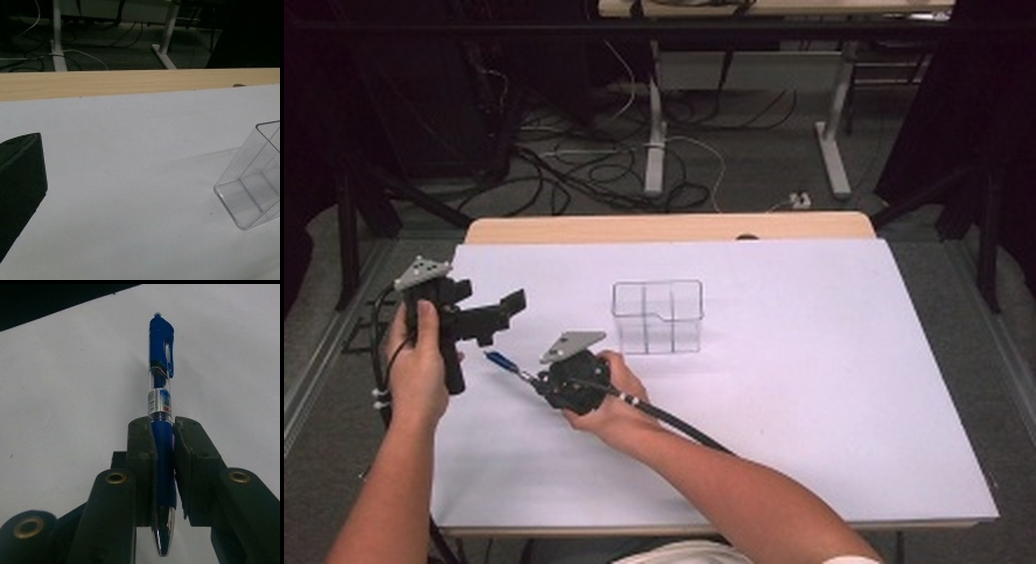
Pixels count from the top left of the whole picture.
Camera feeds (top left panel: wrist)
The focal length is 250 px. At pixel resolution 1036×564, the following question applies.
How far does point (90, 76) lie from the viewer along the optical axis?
0.452 m

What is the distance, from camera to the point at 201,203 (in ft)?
0.931

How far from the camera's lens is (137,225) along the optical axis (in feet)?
0.824

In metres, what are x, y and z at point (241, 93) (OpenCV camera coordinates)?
(0.194, -0.087, 0.472)

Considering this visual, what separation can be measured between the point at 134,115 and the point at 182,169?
108 millimetres

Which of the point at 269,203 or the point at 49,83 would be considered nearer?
the point at 269,203

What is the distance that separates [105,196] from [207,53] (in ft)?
6.830

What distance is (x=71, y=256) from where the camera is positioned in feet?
0.723

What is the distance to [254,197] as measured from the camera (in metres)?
0.249

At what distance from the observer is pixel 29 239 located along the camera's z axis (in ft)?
0.734

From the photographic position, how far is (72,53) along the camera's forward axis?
168.7cm

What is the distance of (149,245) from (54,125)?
0.187 m

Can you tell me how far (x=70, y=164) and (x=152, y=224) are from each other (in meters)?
0.113

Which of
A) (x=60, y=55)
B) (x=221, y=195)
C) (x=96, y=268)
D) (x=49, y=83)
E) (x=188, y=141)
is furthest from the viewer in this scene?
(x=60, y=55)

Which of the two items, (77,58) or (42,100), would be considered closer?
(42,100)

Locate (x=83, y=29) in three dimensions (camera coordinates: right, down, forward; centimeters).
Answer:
(-43.1, -84.3, 195.0)

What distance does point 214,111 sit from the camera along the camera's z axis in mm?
414
